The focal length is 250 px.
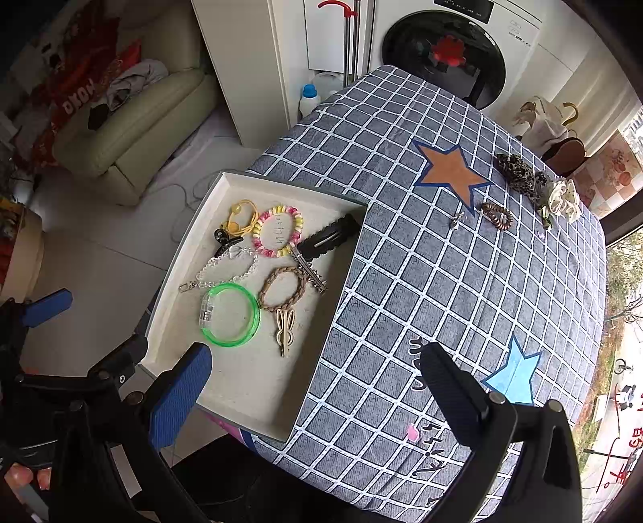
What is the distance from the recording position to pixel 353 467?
0.235 metres

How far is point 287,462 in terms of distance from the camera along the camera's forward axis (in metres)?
0.239

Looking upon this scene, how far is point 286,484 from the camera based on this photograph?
0.790 feet

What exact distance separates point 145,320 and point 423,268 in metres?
0.393

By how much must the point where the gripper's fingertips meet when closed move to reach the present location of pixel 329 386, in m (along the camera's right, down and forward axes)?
(0.016, 0.093, 0.137)

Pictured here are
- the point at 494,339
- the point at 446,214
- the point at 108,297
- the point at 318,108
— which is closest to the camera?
the point at 494,339

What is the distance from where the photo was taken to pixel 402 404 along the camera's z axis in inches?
10.04

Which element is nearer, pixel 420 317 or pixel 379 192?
pixel 420 317

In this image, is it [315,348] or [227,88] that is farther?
[227,88]

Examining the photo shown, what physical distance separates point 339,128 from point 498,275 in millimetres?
346

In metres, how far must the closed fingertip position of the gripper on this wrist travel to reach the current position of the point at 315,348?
0.154

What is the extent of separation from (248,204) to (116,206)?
4.161ft

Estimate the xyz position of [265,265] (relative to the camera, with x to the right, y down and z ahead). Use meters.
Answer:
(-0.061, -0.011, 0.304)

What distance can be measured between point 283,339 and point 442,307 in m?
0.200

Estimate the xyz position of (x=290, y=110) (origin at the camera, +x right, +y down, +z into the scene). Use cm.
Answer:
(-9.7, -64.9, 82.5)

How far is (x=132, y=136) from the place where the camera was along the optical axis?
23.28 inches

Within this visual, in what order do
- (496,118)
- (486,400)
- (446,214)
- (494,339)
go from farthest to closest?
(496,118) > (446,214) > (494,339) > (486,400)

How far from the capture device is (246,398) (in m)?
0.262

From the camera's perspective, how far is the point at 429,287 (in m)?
0.292

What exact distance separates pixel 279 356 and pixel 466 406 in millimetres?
234

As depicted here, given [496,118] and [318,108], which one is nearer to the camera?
[318,108]

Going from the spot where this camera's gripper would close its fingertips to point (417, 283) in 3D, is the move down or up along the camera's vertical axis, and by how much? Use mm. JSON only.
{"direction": "up", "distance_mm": 25}

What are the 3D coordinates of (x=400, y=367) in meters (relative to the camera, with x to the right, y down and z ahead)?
(0.102, 0.111, 0.268)

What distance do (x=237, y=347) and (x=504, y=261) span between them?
0.397m

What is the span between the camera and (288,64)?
0.638 m

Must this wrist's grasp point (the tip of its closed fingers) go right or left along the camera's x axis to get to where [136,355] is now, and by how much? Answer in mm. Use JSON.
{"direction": "left", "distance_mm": 115}

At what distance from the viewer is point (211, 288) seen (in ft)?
0.983
